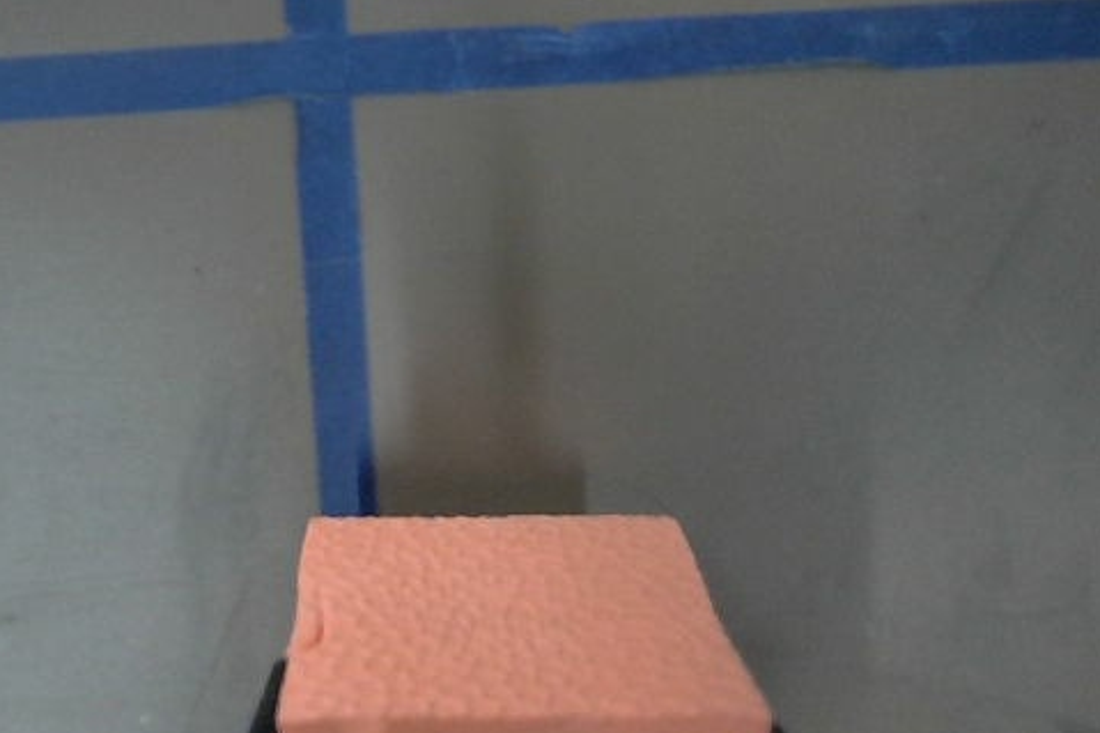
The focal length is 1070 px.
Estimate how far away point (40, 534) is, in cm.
18.8
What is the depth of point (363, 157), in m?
0.176
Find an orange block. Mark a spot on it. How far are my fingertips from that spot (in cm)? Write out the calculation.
Where the fingertips would meet: at (499, 714), depth ~ 16.0 cm
Orange block: at (520, 699), depth ~ 12.7 cm
Forward = object depth - fingertip depth = 12.7 - 16.0 = -3.3 cm
Right of the fingertips ~ 0.0 cm
Down from the fingertips ~ -1.4 cm
Straight-line distance = sqrt(forward**2 + right**2 + down**2) = sqrt((-3.3)**2 + 0.0**2 + (-1.4)**2) = 3.6 cm
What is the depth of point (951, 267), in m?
0.179
